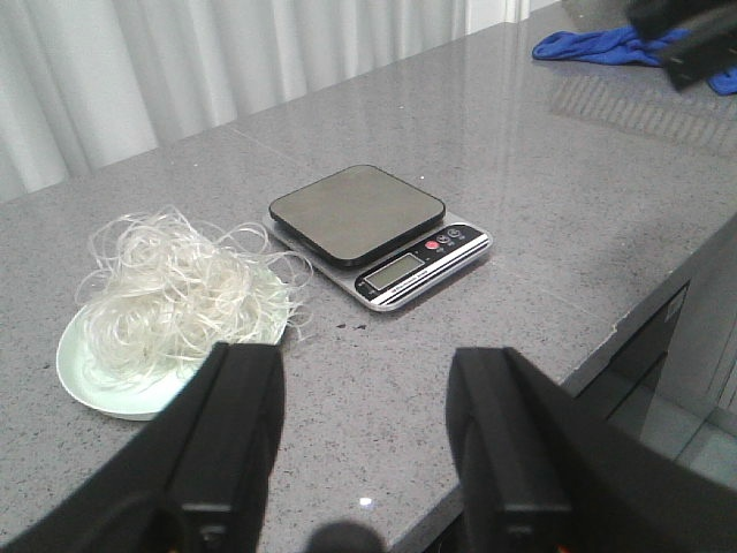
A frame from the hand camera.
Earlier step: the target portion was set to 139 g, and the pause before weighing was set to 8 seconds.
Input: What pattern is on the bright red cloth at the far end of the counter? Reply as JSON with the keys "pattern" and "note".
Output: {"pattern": null, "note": "The cloth at the far end is blue, not red, and no pattern is visible on it."}
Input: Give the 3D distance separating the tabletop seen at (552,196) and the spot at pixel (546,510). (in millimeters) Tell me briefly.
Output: About 576 millimeters.
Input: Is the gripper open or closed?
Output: Open.
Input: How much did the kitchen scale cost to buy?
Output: Can't tell from the photo.
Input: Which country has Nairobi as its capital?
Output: Kenya.
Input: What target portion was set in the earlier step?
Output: The target portion was set to 139 g.
